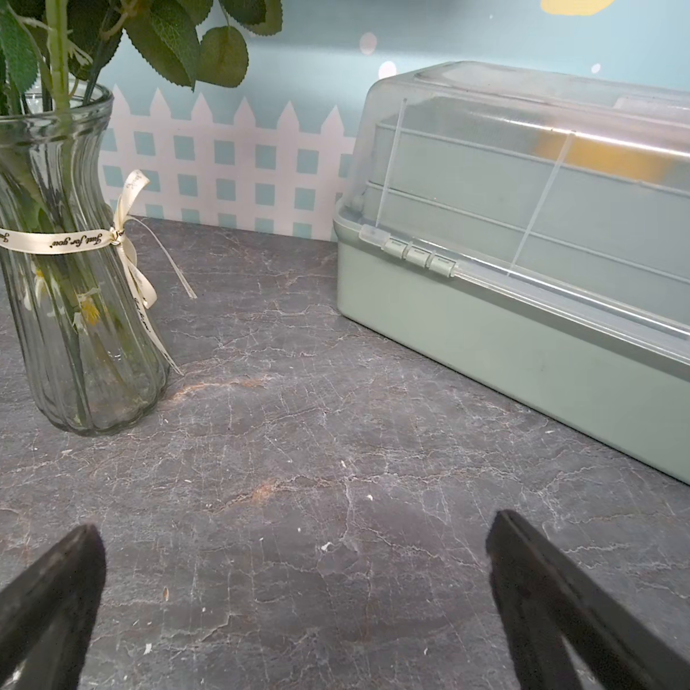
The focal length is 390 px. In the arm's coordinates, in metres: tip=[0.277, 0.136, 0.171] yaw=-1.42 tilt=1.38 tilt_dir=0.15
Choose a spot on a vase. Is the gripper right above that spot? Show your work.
Vase: pixel (27, 159)
Spot straight below the gripper: below the image
Offset right in the image ≈ -0.139 m
Offset up in the image ≈ 0.163 m
Image right, in the arm's axes = (cos(yaw), sin(yaw)) = (cos(-1.42), sin(-1.42)) = (0.150, -0.989)
Image up, in the arm's axes = (-sin(yaw), cos(yaw)) = (0.989, 0.150)
Move = offset right * image right + offset up * image up = -0.139 * (0.150, -0.989) + 0.163 * (0.989, 0.150) = (0.140, 0.162) m
Goal = tip + move = (0.277, 0.136) + (0.140, 0.162) = (0.417, 0.298) m
Distance to move = sqrt(0.140^2 + 0.162^2) = 0.214 m
Lined up (within 0.02 m)? 0.214 >= 0.02, so no
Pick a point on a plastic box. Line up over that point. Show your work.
Plastic box: pixel (594, 238)
Spot straight below the gripper: below the image
Offset right in the image ≈ 0.204 m
Offset up in the image ≈ 0.201 m
Image right, in the arm's axes = (cos(yaw), sin(yaw)) = (cos(-1.42), sin(-1.42)) = (0.150, -0.989)
Image up, in the arm's axes = (-sin(yaw), cos(yaw)) = (0.989, 0.150)
Move = offset right * image right + offset up * image up = 0.204 * (0.150, -0.989) + 0.201 * (0.989, 0.150) = (0.229, -0.172) m
Goal = tip + move = (0.277, 0.136) + (0.229, -0.172) = (0.506, -0.036) m
Distance to move = sqrt(0.229^2 + (-0.172)^2) = 0.286 m
Lined up already (within 0.02 m)? 0.286 >= 0.02, so no
